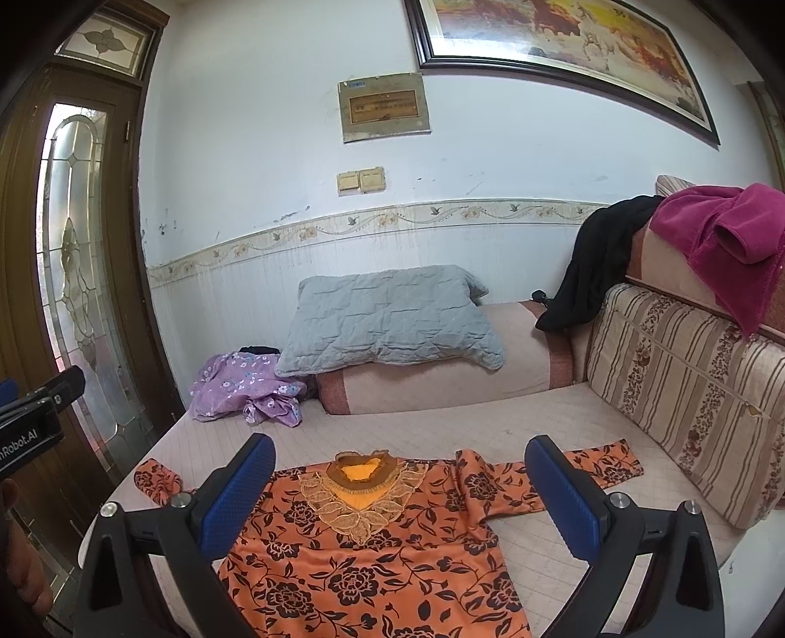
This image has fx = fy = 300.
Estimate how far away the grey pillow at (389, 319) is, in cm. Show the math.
True size ≈ 57.7 cm
Edges: (291, 323), (486, 317)
Size in the image = √((486 − 291)² + (323 − 317)²) = 195 px
Distance from the camera = focal length × true size / size in the image = 300 × 57.7 / 195 = 88.8 cm
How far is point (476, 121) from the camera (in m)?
0.872
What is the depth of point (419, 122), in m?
0.887
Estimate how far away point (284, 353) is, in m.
0.832
